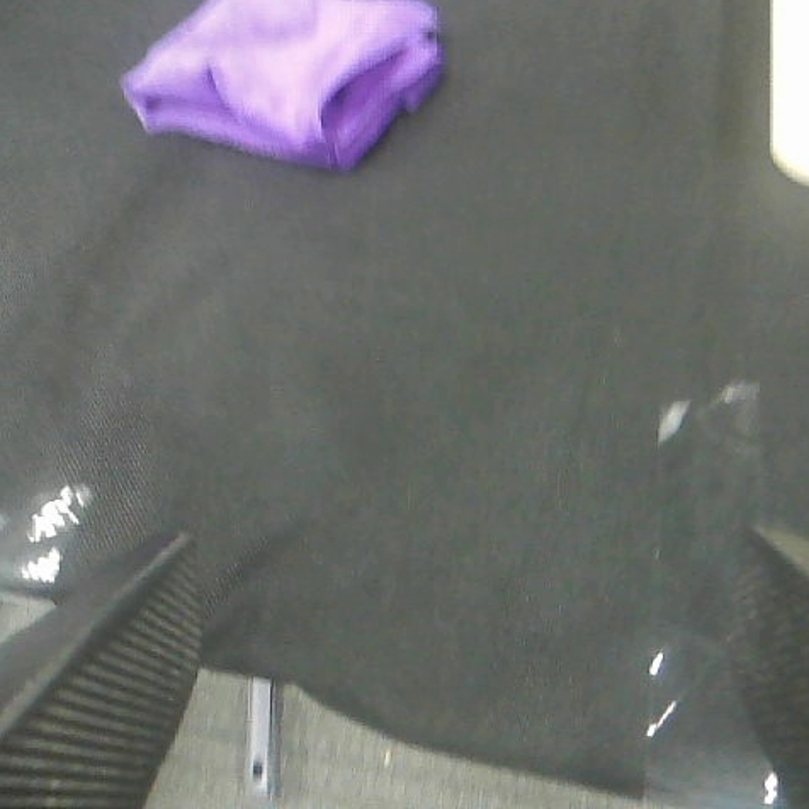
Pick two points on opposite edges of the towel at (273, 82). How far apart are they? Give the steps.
Real size ≈ 19.5 cm
Opposite edges: (123, 82), (437, 82)
Size in pixels = 437 - 123 = 314 px
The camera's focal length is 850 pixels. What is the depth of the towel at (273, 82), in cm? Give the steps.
Distance from the camera = focal length * real size / size in pixels = 850 * 19.5 / 314 = 52.8 cm
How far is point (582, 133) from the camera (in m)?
0.53
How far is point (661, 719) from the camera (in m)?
0.32
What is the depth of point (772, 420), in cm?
39.9
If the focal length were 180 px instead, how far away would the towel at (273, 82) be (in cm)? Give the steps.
Distance from the camera = focal length * real size / size in pixels = 180 * 19.5 / 314 = 11.2 cm
